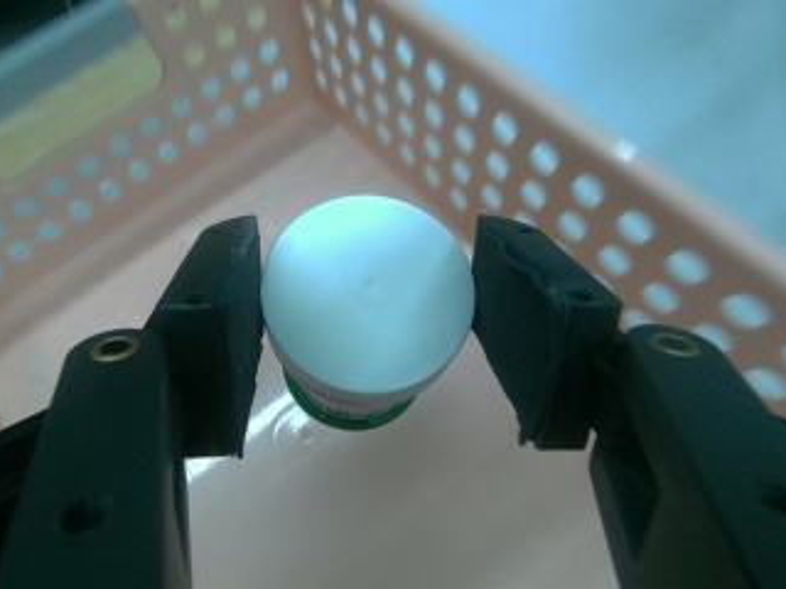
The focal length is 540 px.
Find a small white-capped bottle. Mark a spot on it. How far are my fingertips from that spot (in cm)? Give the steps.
Where the fingertips would meet: at (363, 272), depth ≈ 10.8 cm
Small white-capped bottle: at (367, 322), depth ≈ 9.5 cm
Forward = object depth - fingertip depth = 9.5 - 10.8 = -1.3 cm
Right of the fingertips ≈ 0.0 cm
Down from the fingertips ≈ 0.9 cm
Straight-line distance = sqrt(forward^2 + right^2 + down^2) = sqrt((-1.3)^2 + 0.0^2 + 0.9^2) = 1.6 cm
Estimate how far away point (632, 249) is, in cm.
13.8
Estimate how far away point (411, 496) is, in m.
0.178
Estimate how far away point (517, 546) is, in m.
0.167
